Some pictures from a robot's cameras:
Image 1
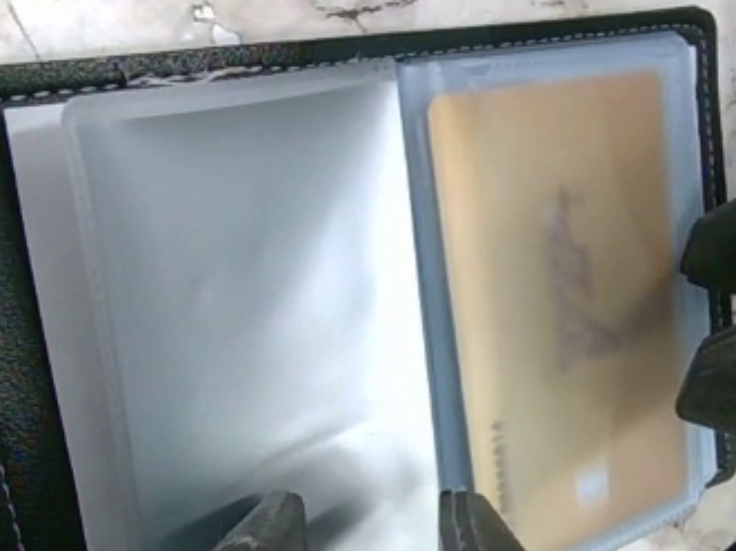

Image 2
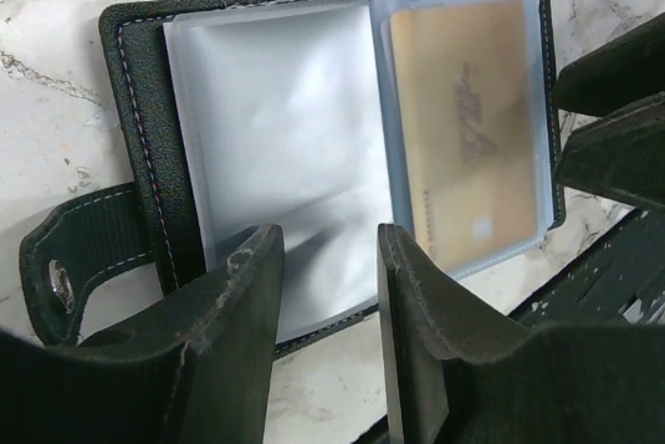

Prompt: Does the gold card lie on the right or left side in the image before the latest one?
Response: right

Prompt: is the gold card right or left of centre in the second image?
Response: right

